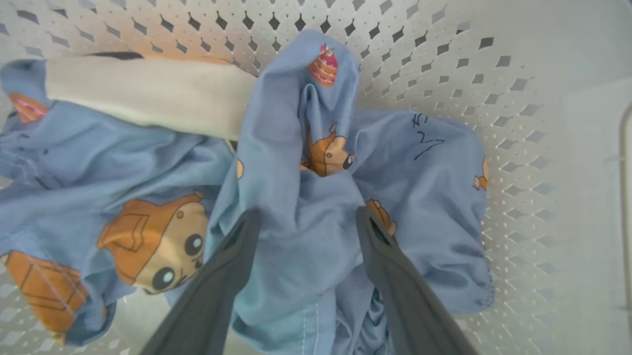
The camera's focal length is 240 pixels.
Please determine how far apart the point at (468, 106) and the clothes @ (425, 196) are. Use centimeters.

Around 5.7 centimeters, point to point.

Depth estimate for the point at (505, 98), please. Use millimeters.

Depth: 110 millimeters.

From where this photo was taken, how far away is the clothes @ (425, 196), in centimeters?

10.8 centimeters, roughly.

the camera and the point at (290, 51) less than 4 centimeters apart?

No.

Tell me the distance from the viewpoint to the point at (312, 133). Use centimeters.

Roughly 11.0 centimeters from the viewpoint.

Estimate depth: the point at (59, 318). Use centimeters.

Approximately 9.6 centimeters.

